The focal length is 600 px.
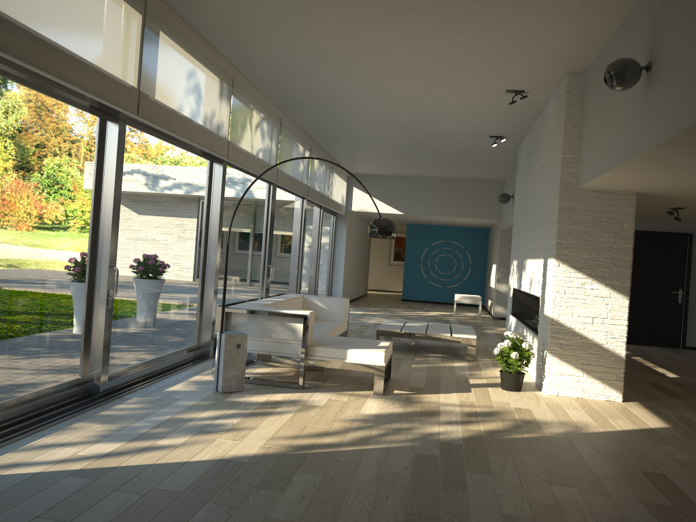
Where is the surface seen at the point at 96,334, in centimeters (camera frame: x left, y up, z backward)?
(185, -59, -443)

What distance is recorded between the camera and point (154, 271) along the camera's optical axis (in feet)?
17.1

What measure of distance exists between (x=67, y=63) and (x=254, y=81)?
3.32 meters

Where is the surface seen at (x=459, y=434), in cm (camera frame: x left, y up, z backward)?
(-77, -125, -415)

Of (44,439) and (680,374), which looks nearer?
(44,439)

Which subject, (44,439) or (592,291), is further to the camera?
(592,291)

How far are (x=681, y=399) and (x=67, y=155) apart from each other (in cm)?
587

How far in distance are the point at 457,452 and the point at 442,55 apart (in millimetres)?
3489

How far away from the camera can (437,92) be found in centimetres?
667

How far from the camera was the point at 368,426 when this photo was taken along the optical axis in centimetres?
420

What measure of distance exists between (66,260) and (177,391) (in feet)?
4.50

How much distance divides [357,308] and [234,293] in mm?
6848

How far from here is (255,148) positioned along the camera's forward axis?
7.16 meters

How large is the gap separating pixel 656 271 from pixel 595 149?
6.21 metres

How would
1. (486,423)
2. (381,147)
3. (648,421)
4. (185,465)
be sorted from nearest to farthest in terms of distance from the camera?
(185,465) < (486,423) < (648,421) < (381,147)

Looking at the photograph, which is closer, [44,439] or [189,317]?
[44,439]

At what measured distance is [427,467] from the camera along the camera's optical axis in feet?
11.3

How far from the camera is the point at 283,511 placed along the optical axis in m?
2.73

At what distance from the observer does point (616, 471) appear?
11.9 ft

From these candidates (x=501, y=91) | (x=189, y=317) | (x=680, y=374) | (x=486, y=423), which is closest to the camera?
(x=486, y=423)

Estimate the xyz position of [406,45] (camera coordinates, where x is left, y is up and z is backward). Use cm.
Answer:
(-51, 182, -528)

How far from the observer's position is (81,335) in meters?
4.37

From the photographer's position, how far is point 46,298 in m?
3.95
